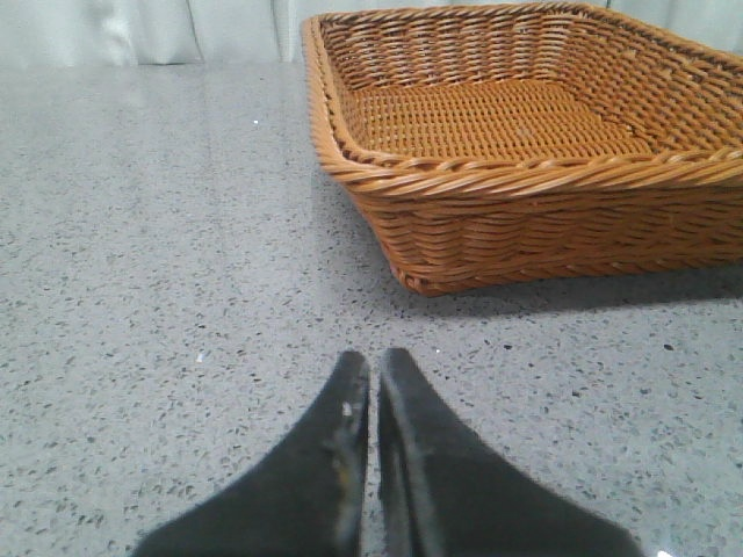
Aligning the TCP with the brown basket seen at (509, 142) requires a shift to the right.
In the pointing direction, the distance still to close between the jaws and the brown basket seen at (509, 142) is 0.27m.
